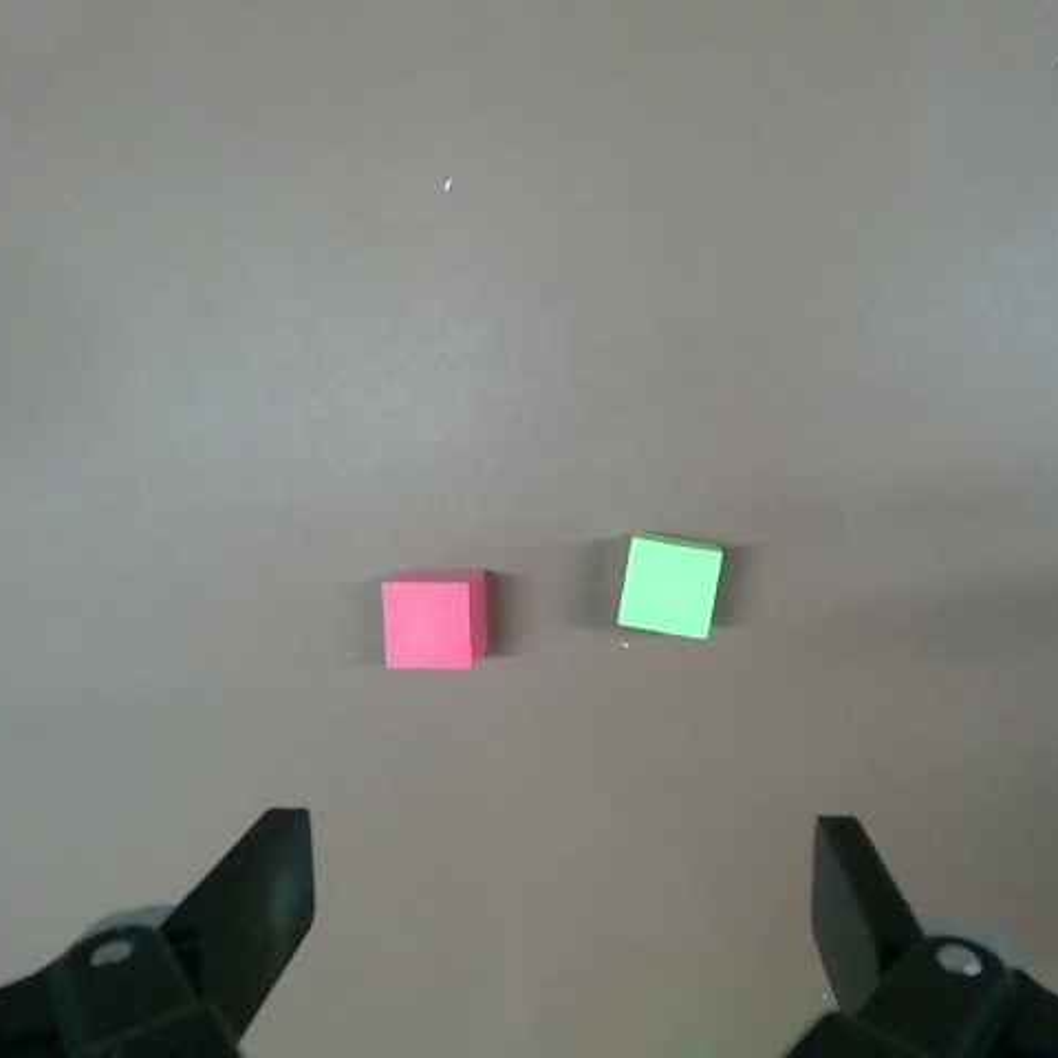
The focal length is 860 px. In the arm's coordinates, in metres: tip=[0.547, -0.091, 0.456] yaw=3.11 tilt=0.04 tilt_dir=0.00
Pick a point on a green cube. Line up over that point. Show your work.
Green cube: pixel (671, 574)
Going straight down, the gripper lands at: (630, 578)
Offset right in the picture ~ 0.027 m
Offset up in the picture ~ 0.003 m
Picture right, in the arm's axes = (cos(yaw), sin(yaw)) = (cos(3.11), sin(3.11)) = (-1.000, 0.032)
Picture up, in the arm's axes = (-sin(yaw), cos(yaw)) = (-0.032, -1.000)
Move = offset right * picture right + offset up * picture up = 0.027 * (-1.000, 0.032) + 0.003 * (-0.032, -1.000) = (-0.027, -0.002) m
Goal = tip + move = (0.547, -0.091) + (-0.027, -0.002) = (0.520, -0.093) m
Distance to move = sqrt((-0.027)**2 + (-0.002)**2) = 0.027 m
Already lined up (within 0.02 m)? 0.027 >= 0.02, so no
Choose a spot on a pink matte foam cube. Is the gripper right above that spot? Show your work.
Pink matte foam cube: pixel (437, 607)
Going straight down, the gripper lands at: (630, 578)
Offset right in the picture ~ -0.129 m
Offset up in the picture ~ -0.018 m
Picture right, in the arm's axes = (cos(yaw), sin(yaw)) = (cos(3.11), sin(3.11)) = (-1.000, 0.032)
Picture up, in the arm's axes = (-sin(yaw), cos(yaw)) = (-0.032, -1.000)
Move = offset right * picture right + offset up * picture up = -0.129 * (-1.000, 0.032) + (-0.018) * (-0.032, -1.000) = (0.130, 0.014) m
Goal = tip + move = (0.547, -0.091) + (0.130, 0.014) = (0.677, -0.077) m
Distance to move = sqrt(0.130**2 + 0.014**2) = 0.131 m
Lined up (within 0.02 m)? 0.131 >= 0.02, so no
